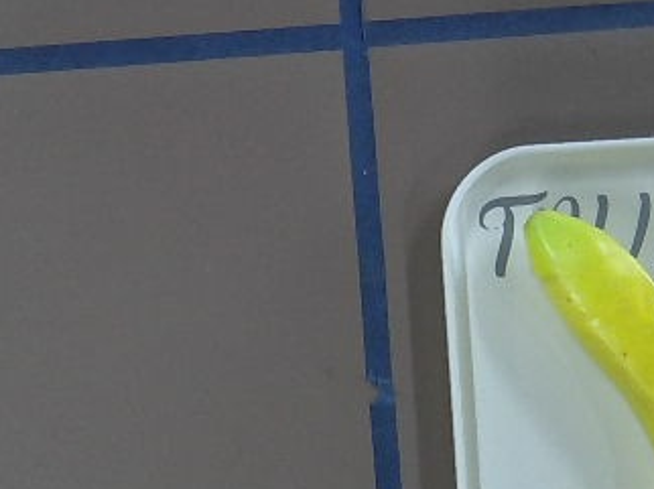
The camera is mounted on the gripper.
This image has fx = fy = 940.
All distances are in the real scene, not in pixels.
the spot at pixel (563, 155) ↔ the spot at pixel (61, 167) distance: 19.1 centimetres
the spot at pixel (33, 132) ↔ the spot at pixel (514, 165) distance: 18.4 centimetres
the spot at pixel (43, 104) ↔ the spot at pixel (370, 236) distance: 13.5 centimetres
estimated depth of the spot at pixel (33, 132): 35.6 centimetres
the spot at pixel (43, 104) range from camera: 35.7 centimetres
